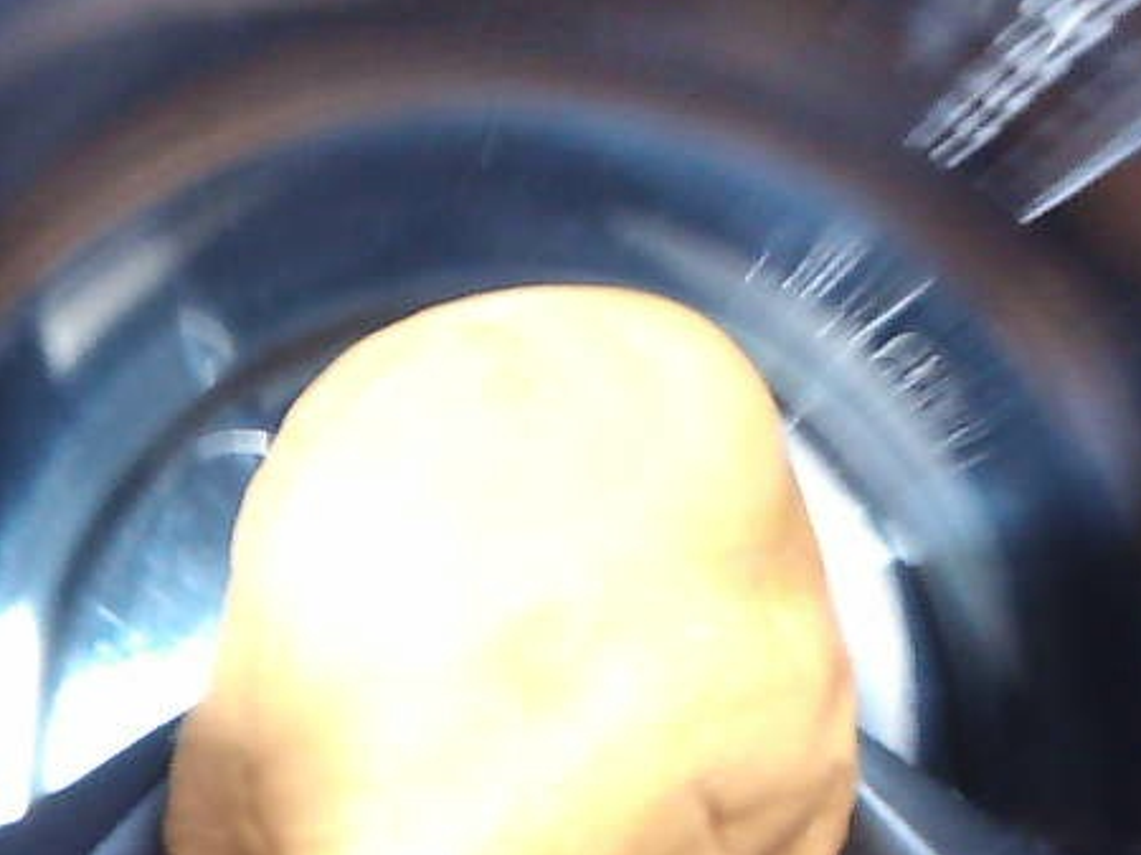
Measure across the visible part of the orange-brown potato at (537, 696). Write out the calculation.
Physical size ≈ 5.2 cm
Edge pixels: (208, 699), (849, 694)
Size in pixels = √((849 − 208)² + (699 − 694)²) = 641 px
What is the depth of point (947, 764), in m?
0.174
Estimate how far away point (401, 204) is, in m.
0.155
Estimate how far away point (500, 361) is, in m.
0.092
